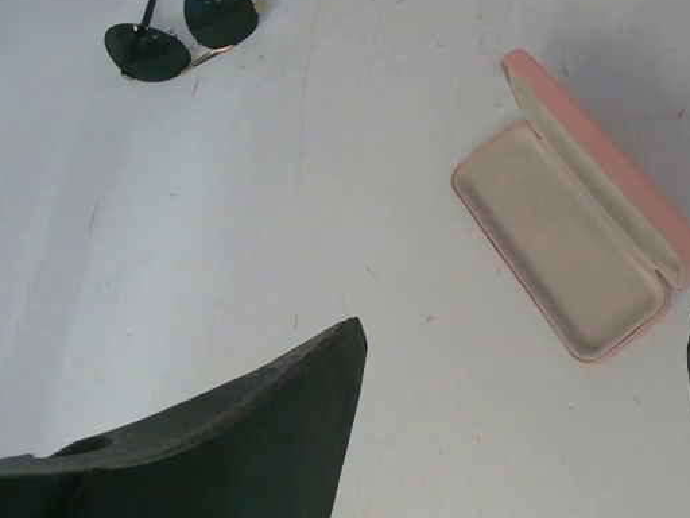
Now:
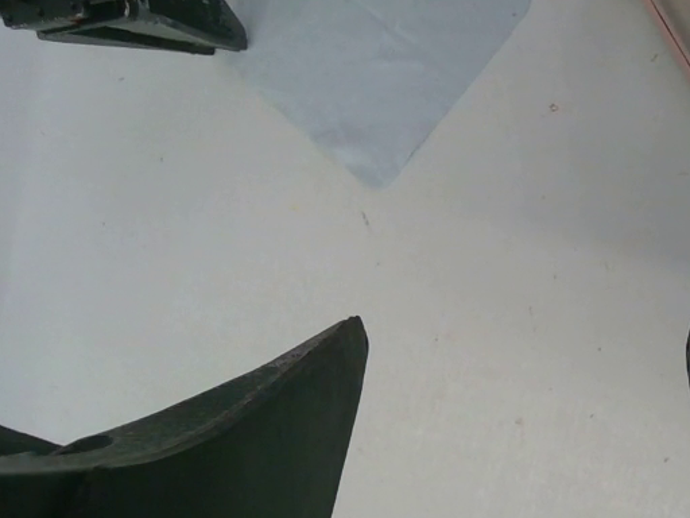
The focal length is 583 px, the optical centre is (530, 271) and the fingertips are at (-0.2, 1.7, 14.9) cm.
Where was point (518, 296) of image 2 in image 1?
[414, 472]
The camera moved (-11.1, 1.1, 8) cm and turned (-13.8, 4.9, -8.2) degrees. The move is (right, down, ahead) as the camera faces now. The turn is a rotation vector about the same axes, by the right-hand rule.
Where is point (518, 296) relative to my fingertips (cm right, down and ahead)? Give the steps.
Match in image 1: (414, 472)
Lens distortion: small
With the camera's turn undone = (414, 472) rotated by (13.8, -4.9, 8.2) degrees = (351, 306)
Disparity in x = 351 − 518 = -167 px
Pixels from centre = 351 − 530 = -179 px
Depth = (focal length × move right − pixels from centre × move ahead) ÷ disparity = (583 × (-11.1) − (-179) × 8) ÷ (-167) = (-6471.3 − (-1432)) ÷ (-167) = -5039.3 ÷ (-167) = 30.2 cm
Right of the camera = (x − centre x) × depth ÷ focal length = (518 − 530) × 30.2 ÷ 583 = -0.6 cm
Down from the camera = (y − centre y) × depth ÷ focal length = (296 − 271) × 30.2 ÷ 583 = 1.3 cm
Offset = (right, down, depth) − fingertips = (-0.6, 1.3, 30.2) − (-0.2, 1.7, 14.9) = (-0.4, -0.4, 15.3) cm
Between the fingers? no
